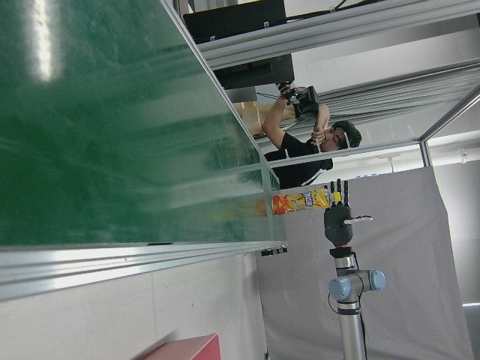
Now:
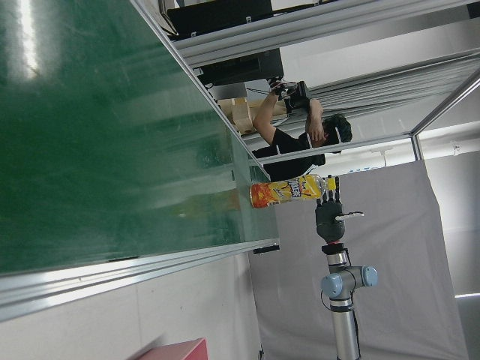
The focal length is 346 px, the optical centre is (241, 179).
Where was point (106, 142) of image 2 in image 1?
[143, 136]
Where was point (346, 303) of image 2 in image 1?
[353, 306]
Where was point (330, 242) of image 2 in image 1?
[338, 246]
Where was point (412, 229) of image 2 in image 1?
[420, 235]
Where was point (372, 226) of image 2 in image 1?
[380, 231]
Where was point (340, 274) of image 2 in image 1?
[348, 277]
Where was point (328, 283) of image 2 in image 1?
[336, 286]
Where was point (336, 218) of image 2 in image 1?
[344, 222]
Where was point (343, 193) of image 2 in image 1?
[351, 197]
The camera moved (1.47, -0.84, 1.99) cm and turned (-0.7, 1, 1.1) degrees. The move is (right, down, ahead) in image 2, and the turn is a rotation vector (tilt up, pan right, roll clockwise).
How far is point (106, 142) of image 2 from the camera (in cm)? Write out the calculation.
Match in image 1: (143, 136)
Lens distortion: small
Without the rotation = (143, 136) rotated by (0.7, -1, -1.1) degrees = (135, 133)
Shift in x = 135 − 106 = 29 px
Pixels from centre = 135 − 241 = -106 px
Depth = (focal length × move right − pixels from centre × move ahead) / shift = (346 × 1.47 − (-106) × 1.99) / 29 = (508.62 − (-210.94)) / 29 = 719.56 / 29 = 24.8 cm
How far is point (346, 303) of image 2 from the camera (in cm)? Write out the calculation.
Match in image 1: (353, 306)
Lens distortion: small
Without the rotation = (353, 306) rotated by (0.7, -1, -1.1) degrees = (348, 298)
Shift in y = 298 − 303 = -5 px, too small to triangulate
Depth by eye ≈ 118.0 cm
